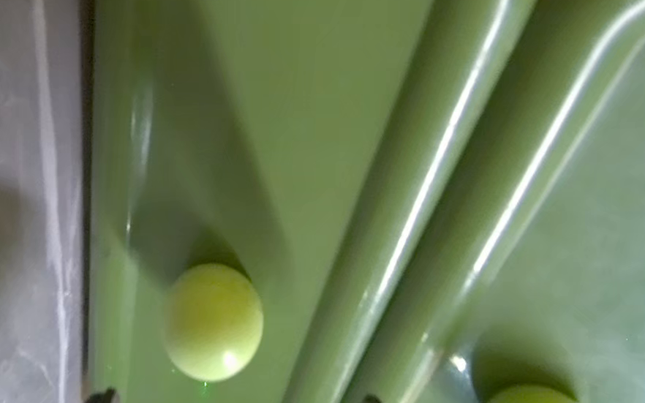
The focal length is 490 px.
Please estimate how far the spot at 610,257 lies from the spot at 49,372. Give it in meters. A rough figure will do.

About 0.13 m, straight-line.

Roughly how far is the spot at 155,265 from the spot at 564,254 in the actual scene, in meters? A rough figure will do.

It comes to 0.09 m.

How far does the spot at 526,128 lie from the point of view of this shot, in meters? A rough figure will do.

Around 0.09 m.

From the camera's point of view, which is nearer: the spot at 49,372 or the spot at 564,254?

Pretty sure it's the spot at 564,254.

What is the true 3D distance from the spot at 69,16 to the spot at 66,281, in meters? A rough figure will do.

Estimated: 0.07 m.

